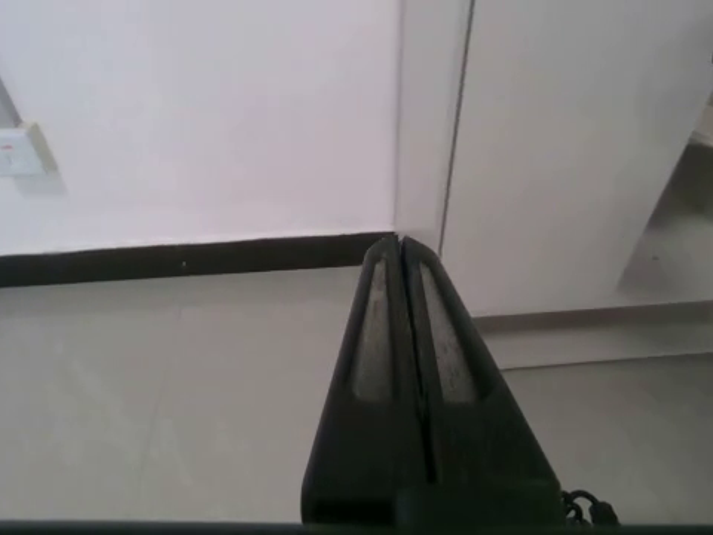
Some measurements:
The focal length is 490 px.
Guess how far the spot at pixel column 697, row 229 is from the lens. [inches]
25.2 in.

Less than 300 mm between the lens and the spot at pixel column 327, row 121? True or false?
False.

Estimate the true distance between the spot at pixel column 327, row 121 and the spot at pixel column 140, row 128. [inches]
9.0 in.

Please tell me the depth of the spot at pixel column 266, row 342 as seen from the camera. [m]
0.668 m.

